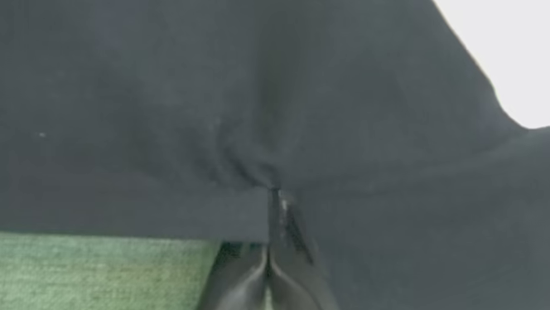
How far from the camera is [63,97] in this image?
8.8 centimetres

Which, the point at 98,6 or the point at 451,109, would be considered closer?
the point at 98,6

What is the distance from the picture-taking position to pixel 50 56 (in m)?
0.087

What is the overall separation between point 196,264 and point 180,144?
0.029 metres

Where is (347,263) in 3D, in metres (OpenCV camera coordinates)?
(0.019, 0.028, 0.107)

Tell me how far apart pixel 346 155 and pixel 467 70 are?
0.045 metres

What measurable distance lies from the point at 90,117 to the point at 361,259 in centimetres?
7.5

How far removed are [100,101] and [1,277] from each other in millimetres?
43

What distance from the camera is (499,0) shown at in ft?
0.408

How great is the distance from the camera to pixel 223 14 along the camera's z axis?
100 millimetres

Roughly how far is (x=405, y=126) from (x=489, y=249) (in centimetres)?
4.4

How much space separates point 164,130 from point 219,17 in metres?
0.031

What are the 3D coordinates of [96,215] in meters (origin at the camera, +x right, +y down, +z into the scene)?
(-0.040, 0.013, 0.089)

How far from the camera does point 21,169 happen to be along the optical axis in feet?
0.280

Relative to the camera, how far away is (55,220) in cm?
8.6

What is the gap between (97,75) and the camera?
0.090 metres

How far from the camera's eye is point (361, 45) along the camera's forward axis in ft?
0.358

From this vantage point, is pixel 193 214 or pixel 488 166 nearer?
pixel 193 214

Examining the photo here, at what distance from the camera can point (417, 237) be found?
113mm

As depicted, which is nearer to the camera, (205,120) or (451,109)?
(205,120)

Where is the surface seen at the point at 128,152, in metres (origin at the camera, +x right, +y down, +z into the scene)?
(-0.033, -0.001, 0.092)
